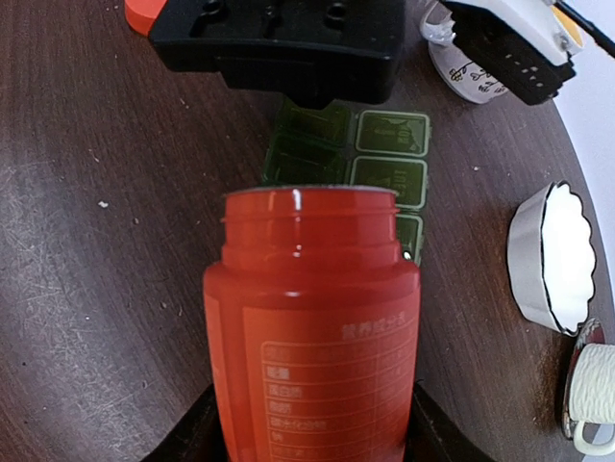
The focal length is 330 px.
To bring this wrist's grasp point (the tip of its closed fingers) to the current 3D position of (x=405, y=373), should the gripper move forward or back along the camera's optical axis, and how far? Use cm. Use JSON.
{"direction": "back", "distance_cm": 2.6}

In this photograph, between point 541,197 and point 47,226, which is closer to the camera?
point 47,226

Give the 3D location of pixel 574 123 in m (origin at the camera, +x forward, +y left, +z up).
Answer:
(0.371, -0.403, 0.161)

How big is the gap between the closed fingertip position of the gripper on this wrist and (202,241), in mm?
97

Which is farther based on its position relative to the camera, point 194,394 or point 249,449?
point 194,394

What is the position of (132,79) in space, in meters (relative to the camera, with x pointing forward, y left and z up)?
(0.151, 0.101, 0.084)

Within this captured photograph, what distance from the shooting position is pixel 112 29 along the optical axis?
149 mm

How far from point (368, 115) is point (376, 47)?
0.363 ft

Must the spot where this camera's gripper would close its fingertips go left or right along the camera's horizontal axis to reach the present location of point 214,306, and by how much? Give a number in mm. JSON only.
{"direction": "left", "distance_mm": 22}

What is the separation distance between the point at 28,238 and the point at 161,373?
0.314 ft

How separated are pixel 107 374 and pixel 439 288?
0.21 m

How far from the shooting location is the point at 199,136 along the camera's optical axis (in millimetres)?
163

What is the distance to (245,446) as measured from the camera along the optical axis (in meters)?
0.06

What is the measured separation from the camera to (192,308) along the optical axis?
0.486ft

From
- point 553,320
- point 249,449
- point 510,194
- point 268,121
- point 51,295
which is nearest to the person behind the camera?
point 249,449

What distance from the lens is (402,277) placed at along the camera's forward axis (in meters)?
0.06

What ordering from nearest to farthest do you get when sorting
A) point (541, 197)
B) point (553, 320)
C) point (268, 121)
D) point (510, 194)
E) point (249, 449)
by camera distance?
1. point (249, 449)
2. point (268, 121)
3. point (553, 320)
4. point (541, 197)
5. point (510, 194)

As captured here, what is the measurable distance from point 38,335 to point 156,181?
10.0 centimetres

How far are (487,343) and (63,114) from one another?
32.8 centimetres

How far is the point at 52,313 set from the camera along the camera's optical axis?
119 millimetres

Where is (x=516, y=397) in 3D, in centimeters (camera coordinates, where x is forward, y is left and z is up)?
(23.4, -19.0, -15.6)

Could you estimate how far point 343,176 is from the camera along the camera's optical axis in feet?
0.55

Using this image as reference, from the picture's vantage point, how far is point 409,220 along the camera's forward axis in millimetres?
151

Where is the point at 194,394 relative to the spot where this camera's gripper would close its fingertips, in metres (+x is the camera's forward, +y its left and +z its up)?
(0.048, 0.060, -0.027)

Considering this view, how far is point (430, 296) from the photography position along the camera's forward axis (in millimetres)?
206

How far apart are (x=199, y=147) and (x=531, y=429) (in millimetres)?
393

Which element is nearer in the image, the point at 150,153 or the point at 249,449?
the point at 249,449
